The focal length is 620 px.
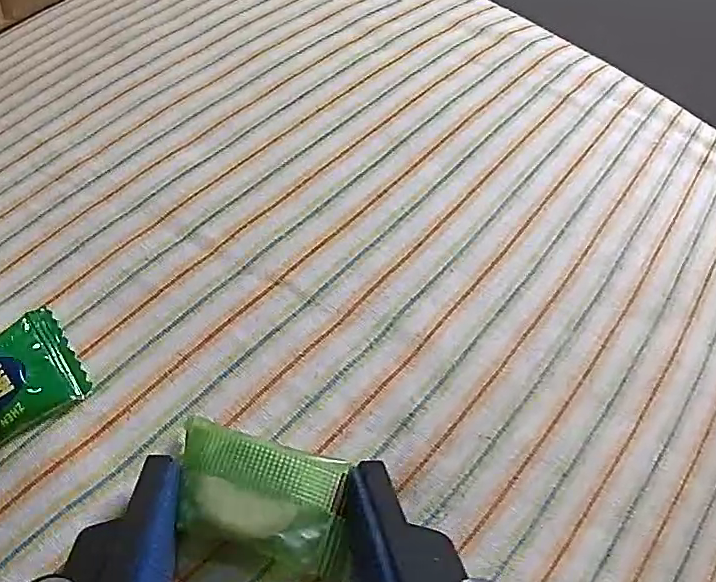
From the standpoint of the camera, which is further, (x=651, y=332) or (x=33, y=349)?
(x=651, y=332)

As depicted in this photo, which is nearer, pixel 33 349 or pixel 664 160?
pixel 33 349

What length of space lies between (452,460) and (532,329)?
43mm

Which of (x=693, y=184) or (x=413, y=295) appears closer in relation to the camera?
(x=413, y=295)

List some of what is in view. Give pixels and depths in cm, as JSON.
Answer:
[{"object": "light green candy", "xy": [258, 505], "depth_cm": 11.0}]

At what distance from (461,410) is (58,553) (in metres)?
0.094

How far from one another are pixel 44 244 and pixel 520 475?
0.136 m

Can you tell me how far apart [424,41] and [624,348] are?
14.4 cm

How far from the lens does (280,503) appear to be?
11.0 cm

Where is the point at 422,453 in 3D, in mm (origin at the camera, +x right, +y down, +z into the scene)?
(15, 35, 132)

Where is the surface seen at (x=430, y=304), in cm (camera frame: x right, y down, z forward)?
(1.8, 0.3, 15.6)

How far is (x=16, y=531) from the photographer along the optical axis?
10.6 centimetres

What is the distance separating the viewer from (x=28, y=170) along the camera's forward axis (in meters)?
0.169

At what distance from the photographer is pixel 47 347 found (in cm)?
12.5

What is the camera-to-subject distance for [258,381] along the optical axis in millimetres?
137

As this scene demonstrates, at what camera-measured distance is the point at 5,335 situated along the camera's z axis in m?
0.123

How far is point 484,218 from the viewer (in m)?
0.177

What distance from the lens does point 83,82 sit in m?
0.197
